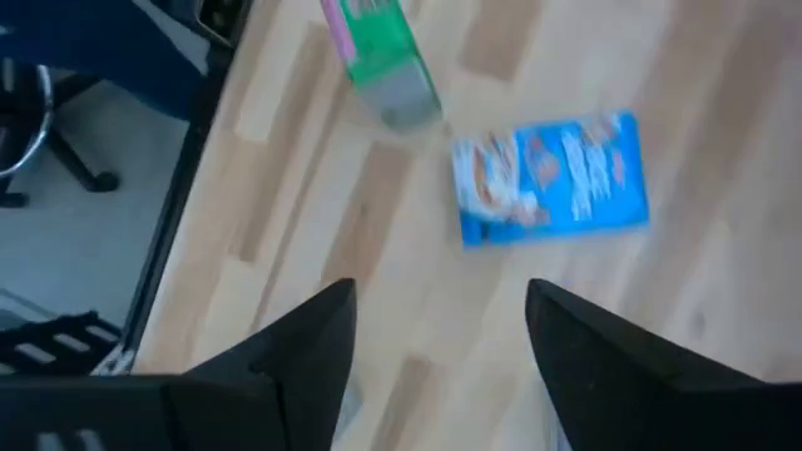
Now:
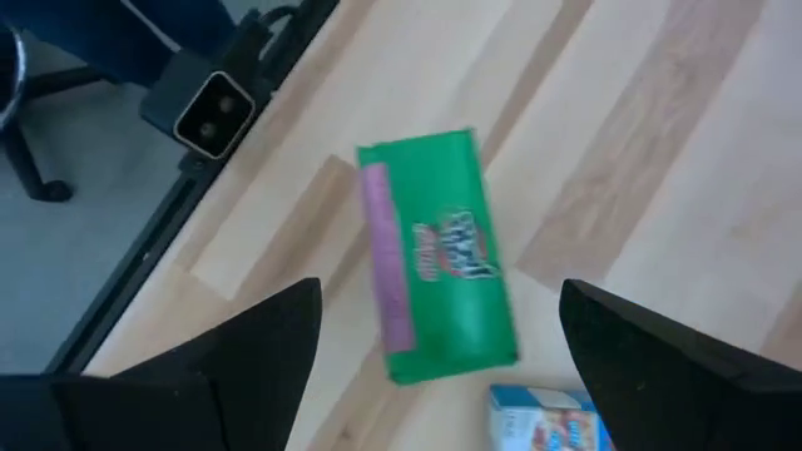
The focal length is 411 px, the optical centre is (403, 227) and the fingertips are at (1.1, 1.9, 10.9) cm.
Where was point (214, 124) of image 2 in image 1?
[221, 13]
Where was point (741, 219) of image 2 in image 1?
out of view
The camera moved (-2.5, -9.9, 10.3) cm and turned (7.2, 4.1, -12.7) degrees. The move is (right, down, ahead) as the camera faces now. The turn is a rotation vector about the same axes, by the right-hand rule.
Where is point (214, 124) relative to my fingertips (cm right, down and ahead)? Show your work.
Match in image 1: (221, 13)
Lens distortion: small
Corrected for the turn = (221, 13) rotated by (-7.2, -4.1, 12.7) degrees = (242, 33)
Shift in y = 33 − 124 = -91 px
Pixels from centre = 33 − 227 = -194 px
Depth = (focal length × move down − pixels from centre × move ahead) / shift = (411 × (-9.9) − (-194) × 10.3) / (-91) = (-4068.9 − (-1998.2)) / (-91) = -2070.7 / (-91) = 22.8 cm
Right of the camera ≈ -10.6 cm
Down from the camera ≈ -5.7 cm
From the fingertips = (right, down, depth) − fingertips = (-10.6, -5.7, 22.8) − (1.1, 1.9, 10.9) = (-11.7, -7.6, 11.9) cm
Between the fingers? no
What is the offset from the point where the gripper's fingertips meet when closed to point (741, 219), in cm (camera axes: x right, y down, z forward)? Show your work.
Match in image 1: out of view, so can't triangulate
Estimated depth ≈ 22.4 cm
Right of the camera ≈ 18.7 cm
Down from the camera ≈ -0.4 cm
From the fingertips = (right, down, depth) − fingertips = (18.7, -0.4, 22.4) − (1.1, 1.9, 10.9) = (17.6, -2.3, 11.5) cm
Between the fingers? no
